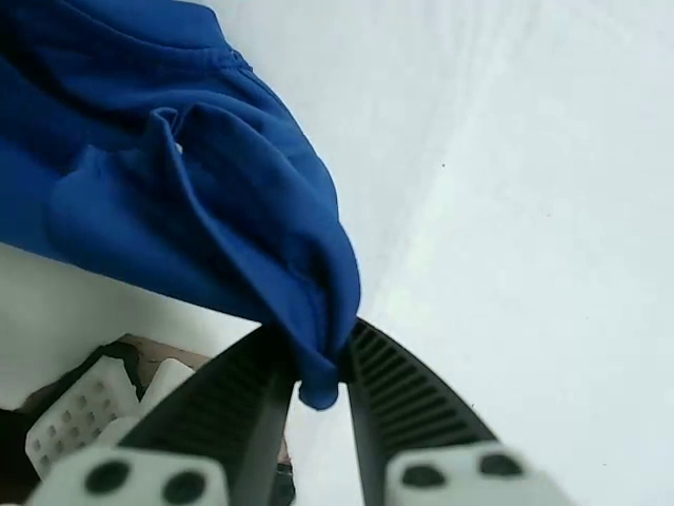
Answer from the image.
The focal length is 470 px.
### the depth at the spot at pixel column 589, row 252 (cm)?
Roughly 22.5 cm from the viewpoint.

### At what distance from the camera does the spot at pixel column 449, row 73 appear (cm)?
I'd say 19.7 cm.

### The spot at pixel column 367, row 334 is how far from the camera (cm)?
The spot at pixel column 367, row 334 sits about 12.5 cm away.

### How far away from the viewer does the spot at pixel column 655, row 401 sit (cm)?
I'd say 25.1 cm.

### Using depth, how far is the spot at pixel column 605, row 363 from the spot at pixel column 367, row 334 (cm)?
17.5 cm

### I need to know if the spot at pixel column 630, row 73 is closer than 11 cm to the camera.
nope

